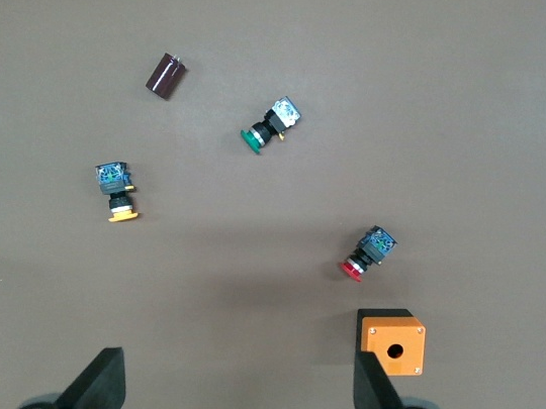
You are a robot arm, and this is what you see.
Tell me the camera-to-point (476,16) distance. 52.4 cm
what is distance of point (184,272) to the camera 56.3 cm
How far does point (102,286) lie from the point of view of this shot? 56.4 cm
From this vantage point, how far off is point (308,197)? 55.2 cm
